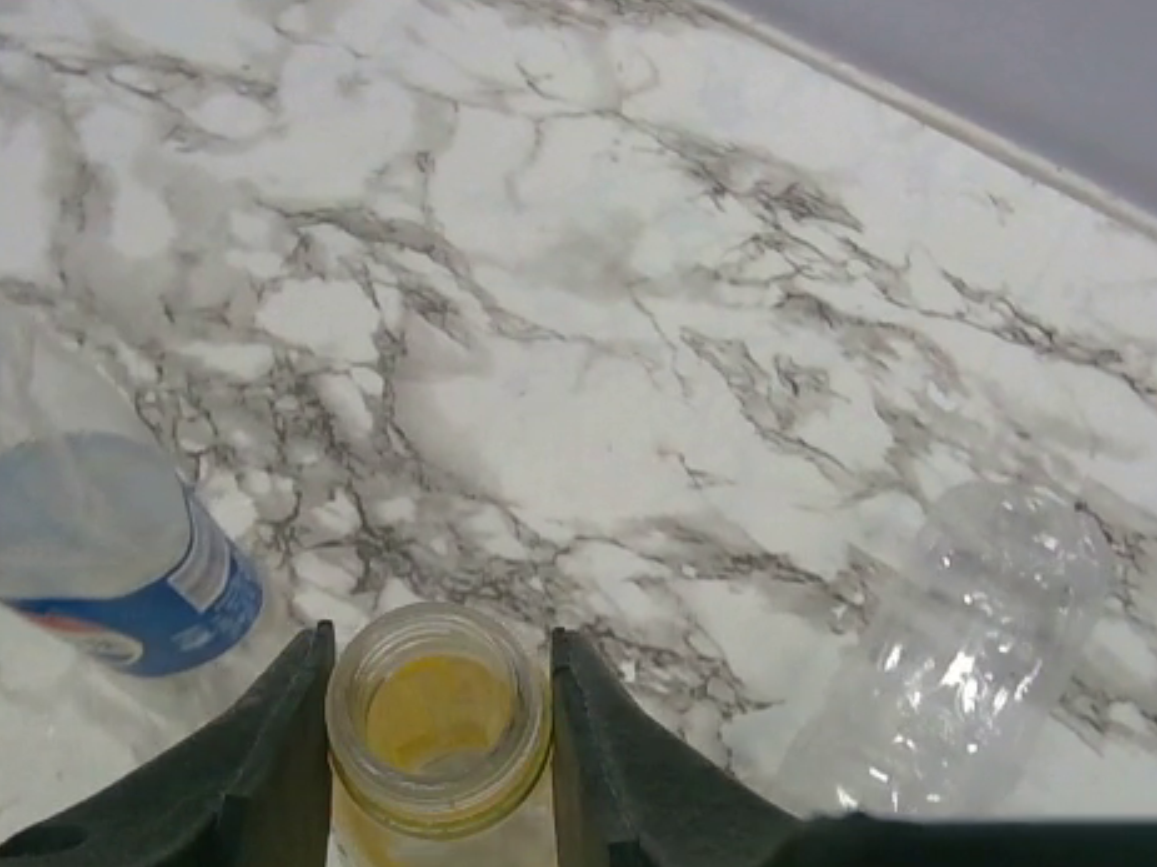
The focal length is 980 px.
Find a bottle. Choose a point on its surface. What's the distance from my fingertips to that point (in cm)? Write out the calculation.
Where the fingertips would meet: pixel (453, 658), depth ≈ 14.9 cm
Bottle: pixel (953, 678), depth ≈ 37.2 cm
Ahead = object depth - fingertip depth = 37.2 - 14.9 = 22.3 cm
Right of the fingertips ≈ 18.2 cm
Down from the fingertips ≈ 3.7 cm
Straight-line distance = sqrt(ahead^2 + right^2 + down^2) = sqrt(22.3^2 + 18.2^2 + 3.7^2) = 29.0 cm
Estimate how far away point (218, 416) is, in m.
0.417
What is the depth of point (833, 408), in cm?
41.3
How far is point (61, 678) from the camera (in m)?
0.378
